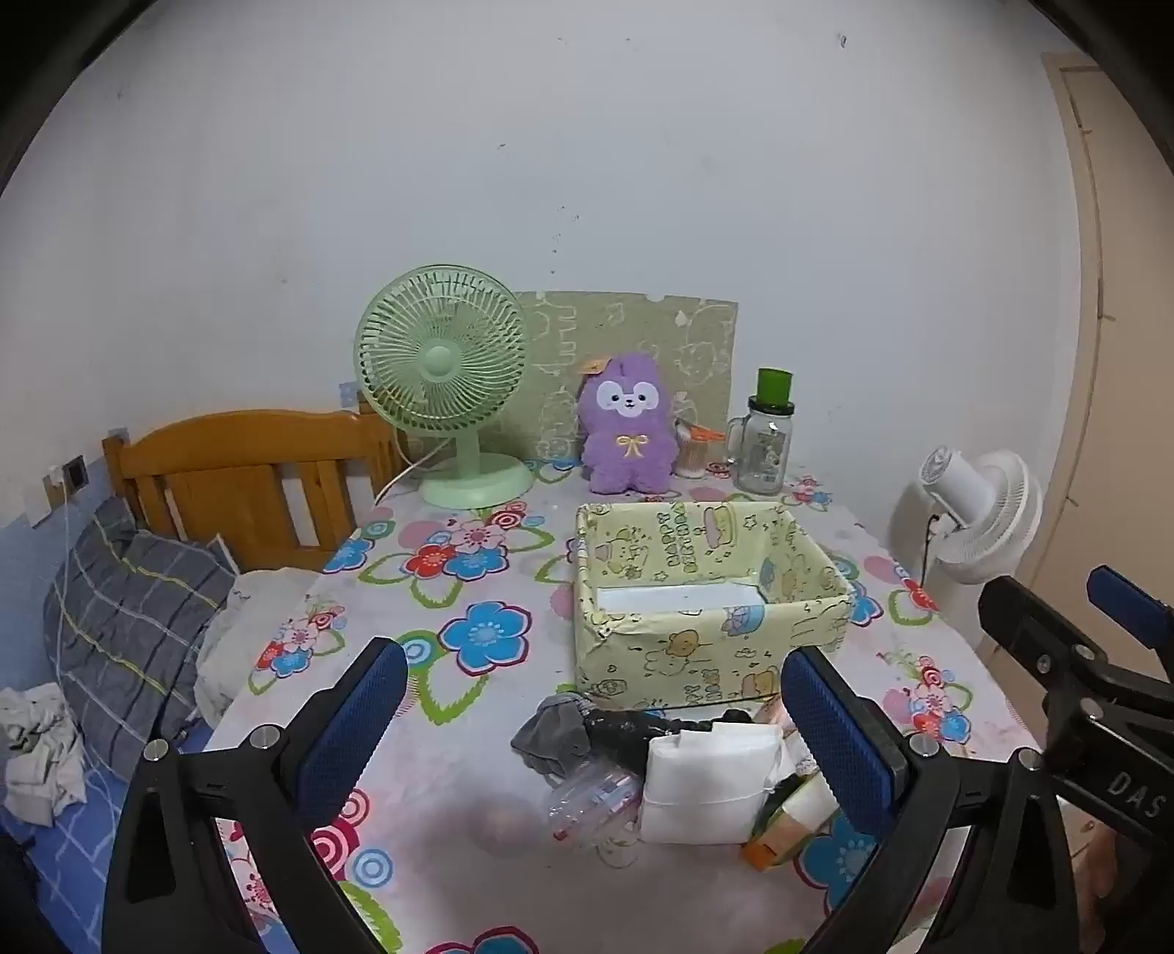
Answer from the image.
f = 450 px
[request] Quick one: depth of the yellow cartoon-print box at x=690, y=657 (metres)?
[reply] That's 0.280m.
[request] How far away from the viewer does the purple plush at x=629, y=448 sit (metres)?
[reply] I'd say 0.623m.
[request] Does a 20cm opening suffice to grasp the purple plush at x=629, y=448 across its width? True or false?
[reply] true
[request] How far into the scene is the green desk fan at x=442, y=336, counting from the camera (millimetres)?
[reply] Its depth is about 460mm.
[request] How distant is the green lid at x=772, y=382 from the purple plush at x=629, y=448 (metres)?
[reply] roughly 0.228m
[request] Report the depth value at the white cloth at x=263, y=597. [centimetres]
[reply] I'd estimate 52.4cm.
